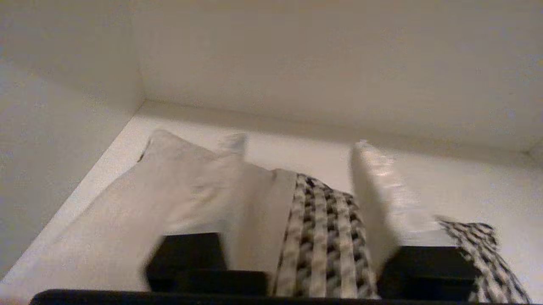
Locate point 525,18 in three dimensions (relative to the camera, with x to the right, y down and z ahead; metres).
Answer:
(0.389, -0.209, 0.422)

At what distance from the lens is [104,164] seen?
0.42 metres

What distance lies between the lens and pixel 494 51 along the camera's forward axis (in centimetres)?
46.1

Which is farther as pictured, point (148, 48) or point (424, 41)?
point (148, 48)

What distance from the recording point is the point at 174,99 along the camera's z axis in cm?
58.4

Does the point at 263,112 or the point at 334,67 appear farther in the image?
the point at 263,112

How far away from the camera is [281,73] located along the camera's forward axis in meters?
0.53

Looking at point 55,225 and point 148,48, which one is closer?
point 55,225

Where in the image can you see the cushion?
[322,237]

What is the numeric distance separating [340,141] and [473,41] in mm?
273

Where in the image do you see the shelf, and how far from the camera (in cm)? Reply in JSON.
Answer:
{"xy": [466, 186], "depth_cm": 49.8}

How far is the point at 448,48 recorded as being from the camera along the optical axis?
47.3cm

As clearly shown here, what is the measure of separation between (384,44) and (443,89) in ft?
0.50

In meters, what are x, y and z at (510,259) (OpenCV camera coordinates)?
(0.339, 0.149, 0.387)

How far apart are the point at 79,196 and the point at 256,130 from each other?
307 mm

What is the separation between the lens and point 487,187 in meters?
0.50

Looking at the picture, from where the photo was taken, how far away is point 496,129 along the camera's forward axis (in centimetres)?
55.7

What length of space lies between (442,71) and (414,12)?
0.13 m

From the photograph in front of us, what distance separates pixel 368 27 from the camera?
0.47 meters
